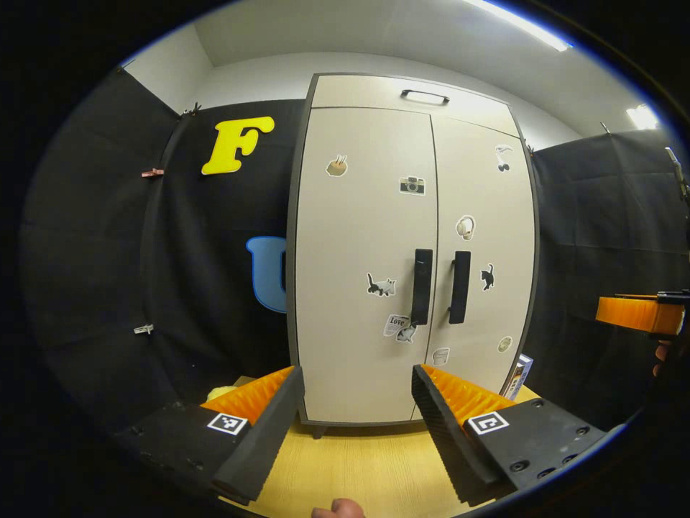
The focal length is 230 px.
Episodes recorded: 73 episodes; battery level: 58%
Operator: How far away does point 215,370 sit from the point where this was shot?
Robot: 77.3 cm
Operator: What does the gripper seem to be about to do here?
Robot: Possibly open the cabinet doors
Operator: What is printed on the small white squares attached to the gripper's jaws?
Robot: Black square marker patterns
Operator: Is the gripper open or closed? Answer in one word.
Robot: Open
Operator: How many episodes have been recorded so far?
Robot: So far, 73 episodes have been recorded.
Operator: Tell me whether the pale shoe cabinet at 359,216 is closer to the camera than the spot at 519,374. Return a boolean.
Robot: true
